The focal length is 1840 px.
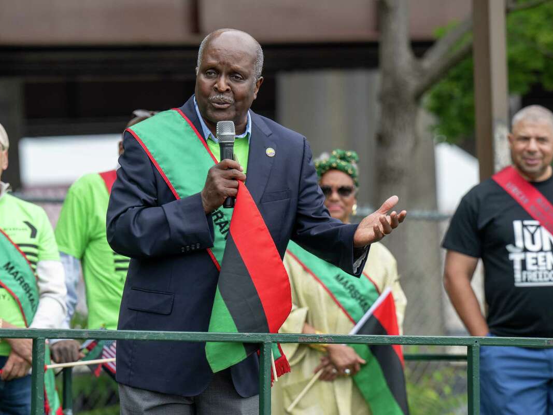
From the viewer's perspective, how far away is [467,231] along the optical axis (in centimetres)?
995

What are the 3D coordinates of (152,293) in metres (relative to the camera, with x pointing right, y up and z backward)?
(-0.41, -0.29, -6.13)

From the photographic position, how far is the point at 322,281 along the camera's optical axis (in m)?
10.0

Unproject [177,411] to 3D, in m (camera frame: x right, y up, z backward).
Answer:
(-0.33, -0.68, -6.16)

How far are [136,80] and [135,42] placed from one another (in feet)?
41.3

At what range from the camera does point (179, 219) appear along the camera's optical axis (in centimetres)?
595

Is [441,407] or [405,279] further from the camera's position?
[405,279]

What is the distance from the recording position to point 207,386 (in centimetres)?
618

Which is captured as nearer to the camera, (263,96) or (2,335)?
(2,335)

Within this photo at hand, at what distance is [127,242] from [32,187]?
1473 inches

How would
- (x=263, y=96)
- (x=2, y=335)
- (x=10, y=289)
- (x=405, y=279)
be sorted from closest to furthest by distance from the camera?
(x=2, y=335) → (x=10, y=289) → (x=405, y=279) → (x=263, y=96)

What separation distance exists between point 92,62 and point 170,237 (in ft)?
56.1

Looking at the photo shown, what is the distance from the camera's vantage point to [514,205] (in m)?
9.82

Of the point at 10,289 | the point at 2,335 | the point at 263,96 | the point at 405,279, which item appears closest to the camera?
the point at 2,335

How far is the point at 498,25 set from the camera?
37.4 ft

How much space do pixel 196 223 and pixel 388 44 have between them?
42.6 feet

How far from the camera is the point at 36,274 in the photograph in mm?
9109

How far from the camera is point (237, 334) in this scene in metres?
6.01

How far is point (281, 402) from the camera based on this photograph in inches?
387

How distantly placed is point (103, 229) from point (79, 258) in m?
0.23

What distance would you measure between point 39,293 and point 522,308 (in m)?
2.49

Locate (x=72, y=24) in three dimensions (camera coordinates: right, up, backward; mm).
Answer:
(-2360, 2111, -21232)

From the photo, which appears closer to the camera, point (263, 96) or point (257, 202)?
point (257, 202)
